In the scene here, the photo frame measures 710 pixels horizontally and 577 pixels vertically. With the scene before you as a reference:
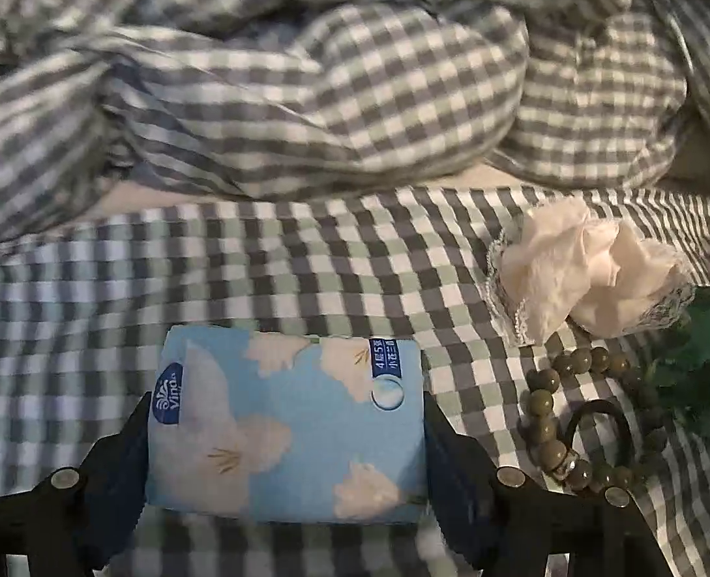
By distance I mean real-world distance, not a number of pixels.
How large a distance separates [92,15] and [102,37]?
20mm

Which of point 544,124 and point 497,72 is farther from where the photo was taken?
point 544,124

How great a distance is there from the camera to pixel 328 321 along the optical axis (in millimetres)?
163

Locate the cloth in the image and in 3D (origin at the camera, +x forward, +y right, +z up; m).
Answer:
(589, 272), at (0.151, 0.101, 0.007)

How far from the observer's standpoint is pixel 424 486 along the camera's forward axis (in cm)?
9.5

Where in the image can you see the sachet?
(693,357)

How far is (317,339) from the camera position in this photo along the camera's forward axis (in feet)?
0.36

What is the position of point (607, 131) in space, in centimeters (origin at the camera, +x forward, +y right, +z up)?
(23.5, 18.9, 11.2)

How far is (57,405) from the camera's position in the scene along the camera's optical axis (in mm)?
122

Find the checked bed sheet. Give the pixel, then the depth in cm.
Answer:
(105, 304), 15.4 cm

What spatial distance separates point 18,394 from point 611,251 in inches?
10.20

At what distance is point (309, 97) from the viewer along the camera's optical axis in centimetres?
19.1

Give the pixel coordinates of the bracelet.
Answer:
(555, 422)

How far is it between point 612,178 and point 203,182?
0.28m

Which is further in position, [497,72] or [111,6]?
[497,72]

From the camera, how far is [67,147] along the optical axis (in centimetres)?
15.2

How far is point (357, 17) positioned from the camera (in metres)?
0.18

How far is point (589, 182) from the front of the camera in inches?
9.84

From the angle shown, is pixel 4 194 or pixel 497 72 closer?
pixel 4 194

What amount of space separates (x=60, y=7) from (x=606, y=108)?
0.35 metres

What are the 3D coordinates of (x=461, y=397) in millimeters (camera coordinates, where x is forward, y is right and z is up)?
(151, 43, -42)

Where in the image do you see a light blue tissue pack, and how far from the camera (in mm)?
[285, 424], 97 mm
